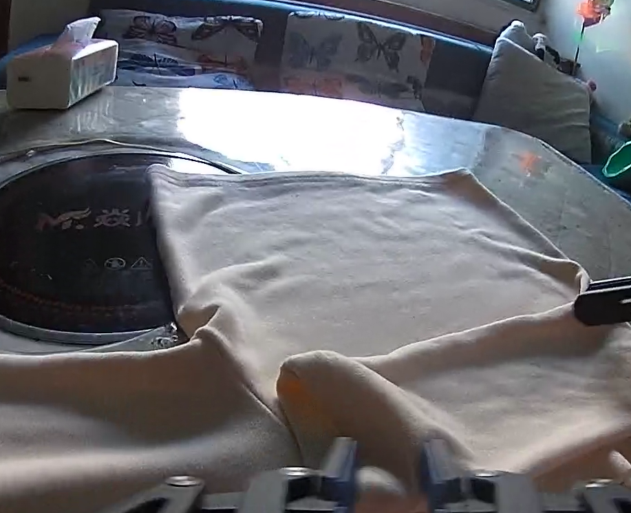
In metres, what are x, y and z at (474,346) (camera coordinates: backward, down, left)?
(-0.236, 0.043, -0.077)

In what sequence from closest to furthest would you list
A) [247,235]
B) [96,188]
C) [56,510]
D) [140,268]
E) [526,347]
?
[56,510]
[526,347]
[140,268]
[247,235]
[96,188]

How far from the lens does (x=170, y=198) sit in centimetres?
32.8

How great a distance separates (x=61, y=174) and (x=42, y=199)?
0.041 meters

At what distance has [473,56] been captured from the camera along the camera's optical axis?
210.8 centimetres

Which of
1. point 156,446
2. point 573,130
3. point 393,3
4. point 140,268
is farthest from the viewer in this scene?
point 393,3

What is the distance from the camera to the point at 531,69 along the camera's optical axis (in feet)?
6.956

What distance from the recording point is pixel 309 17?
1827 millimetres

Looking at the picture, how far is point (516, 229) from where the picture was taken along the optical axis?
39.0cm

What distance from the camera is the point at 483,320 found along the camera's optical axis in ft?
0.903

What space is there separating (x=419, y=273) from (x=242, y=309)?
119 millimetres

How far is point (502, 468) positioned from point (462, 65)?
7.324 ft

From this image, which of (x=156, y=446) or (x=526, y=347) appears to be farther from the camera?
(x=526, y=347)

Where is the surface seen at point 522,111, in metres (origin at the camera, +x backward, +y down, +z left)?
(-2.114, -0.681, -0.905)

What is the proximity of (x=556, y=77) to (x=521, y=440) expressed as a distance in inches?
95.25

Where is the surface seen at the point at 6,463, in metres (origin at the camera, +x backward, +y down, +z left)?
(-0.145, 0.066, 0.112)

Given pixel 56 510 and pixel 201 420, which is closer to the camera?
pixel 56 510

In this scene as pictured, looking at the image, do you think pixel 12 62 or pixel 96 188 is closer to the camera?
pixel 96 188

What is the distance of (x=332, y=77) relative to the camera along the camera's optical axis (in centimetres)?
189.9

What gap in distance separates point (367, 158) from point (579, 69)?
8.832ft

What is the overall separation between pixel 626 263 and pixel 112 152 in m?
0.470

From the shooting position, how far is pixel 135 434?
17.1 centimetres

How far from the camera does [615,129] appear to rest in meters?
2.171
